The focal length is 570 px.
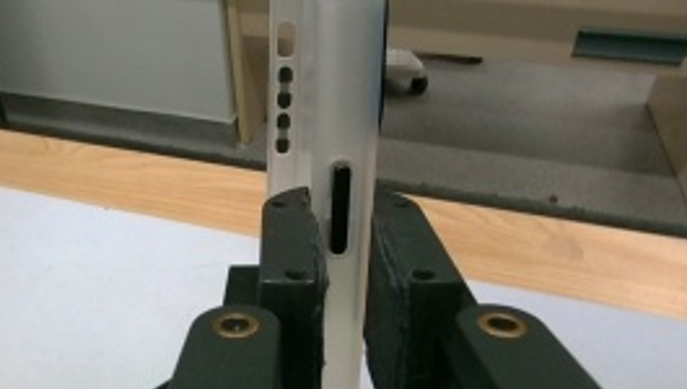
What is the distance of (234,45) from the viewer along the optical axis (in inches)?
55.77

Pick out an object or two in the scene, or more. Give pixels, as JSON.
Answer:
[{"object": "phone", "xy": [330, 110]}]

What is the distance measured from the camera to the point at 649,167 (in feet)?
5.188

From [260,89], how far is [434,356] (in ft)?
5.113

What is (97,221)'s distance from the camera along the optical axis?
351mm

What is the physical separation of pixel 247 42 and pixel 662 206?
1105 mm

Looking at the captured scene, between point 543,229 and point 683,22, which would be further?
point 683,22

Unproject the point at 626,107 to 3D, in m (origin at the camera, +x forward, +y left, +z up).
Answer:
(1.856, -0.881, 0.272)

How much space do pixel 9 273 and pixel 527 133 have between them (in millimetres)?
1587

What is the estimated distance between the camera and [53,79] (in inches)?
63.02

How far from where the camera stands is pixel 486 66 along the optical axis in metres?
2.083

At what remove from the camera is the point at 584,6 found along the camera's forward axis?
3.965 feet

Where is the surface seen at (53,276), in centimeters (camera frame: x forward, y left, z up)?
(31.2, 16.9, -4.8)

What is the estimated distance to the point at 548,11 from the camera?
1.228m

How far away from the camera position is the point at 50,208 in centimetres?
36.1

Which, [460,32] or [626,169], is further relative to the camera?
[626,169]

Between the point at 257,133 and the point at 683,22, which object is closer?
the point at 683,22
